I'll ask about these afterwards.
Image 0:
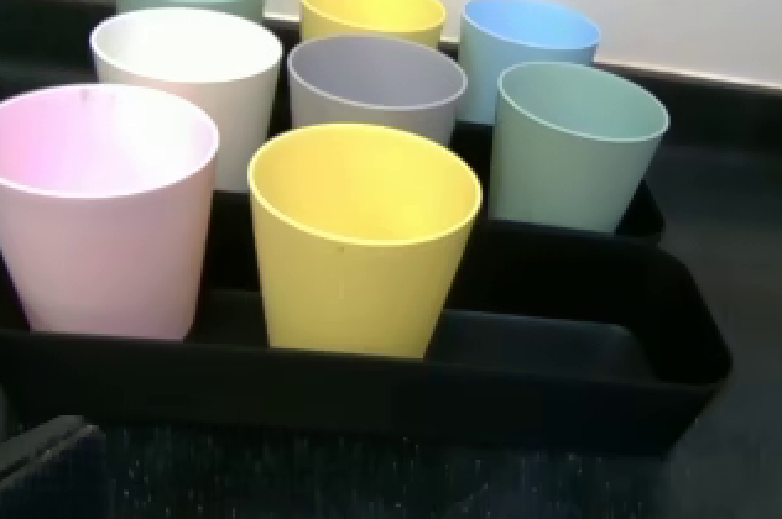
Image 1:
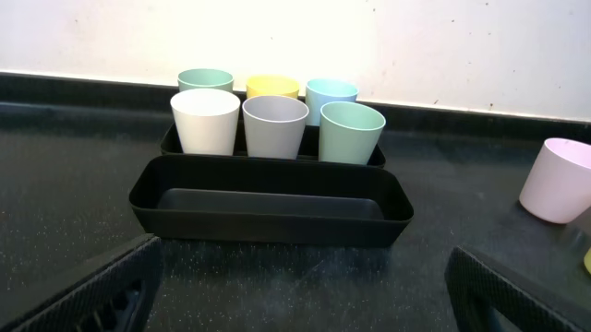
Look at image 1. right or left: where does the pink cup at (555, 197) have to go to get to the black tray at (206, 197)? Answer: left
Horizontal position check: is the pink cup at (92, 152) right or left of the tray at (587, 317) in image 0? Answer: left
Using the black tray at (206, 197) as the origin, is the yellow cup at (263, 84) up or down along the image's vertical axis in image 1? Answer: up
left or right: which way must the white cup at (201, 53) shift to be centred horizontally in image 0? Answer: right
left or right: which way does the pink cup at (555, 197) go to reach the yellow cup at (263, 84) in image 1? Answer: left
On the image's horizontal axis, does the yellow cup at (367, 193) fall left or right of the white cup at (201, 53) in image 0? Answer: right
